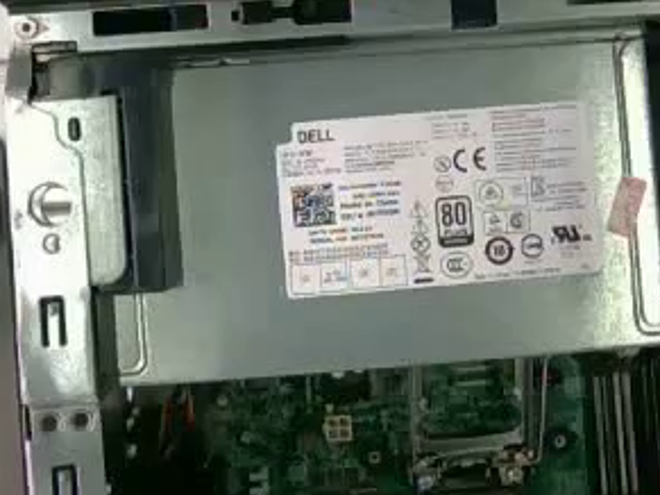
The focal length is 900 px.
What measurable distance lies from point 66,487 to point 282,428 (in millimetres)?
163

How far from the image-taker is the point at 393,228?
0.724 ft

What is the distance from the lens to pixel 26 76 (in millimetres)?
203

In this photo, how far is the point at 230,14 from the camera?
0.681 ft

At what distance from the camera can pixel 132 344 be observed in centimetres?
21.7

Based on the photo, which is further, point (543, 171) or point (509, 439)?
point (509, 439)

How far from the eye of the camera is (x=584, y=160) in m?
0.22

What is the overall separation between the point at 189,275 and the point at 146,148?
0.107 ft

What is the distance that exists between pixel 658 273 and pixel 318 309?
0.277ft

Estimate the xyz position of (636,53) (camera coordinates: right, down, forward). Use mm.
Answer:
(76, -48, 222)

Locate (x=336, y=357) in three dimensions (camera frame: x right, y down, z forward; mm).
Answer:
(2, 26, 221)

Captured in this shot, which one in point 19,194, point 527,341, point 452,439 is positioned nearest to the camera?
point 19,194

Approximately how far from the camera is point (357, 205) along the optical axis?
0.22 metres

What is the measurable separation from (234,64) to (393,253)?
0.197ft

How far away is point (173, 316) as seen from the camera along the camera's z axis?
0.713 feet

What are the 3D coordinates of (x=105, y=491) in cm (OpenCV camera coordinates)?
(-5.1, 5.5, 20.6)

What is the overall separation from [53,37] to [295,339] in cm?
9.2

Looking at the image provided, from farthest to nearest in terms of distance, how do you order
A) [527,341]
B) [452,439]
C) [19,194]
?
[452,439], [527,341], [19,194]

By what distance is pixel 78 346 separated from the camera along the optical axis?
204mm

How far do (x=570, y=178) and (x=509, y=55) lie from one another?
0.03 metres

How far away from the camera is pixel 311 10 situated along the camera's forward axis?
0.21 metres

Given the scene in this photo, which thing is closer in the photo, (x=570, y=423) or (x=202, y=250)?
(x=202, y=250)

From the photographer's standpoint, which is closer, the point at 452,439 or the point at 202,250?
the point at 202,250
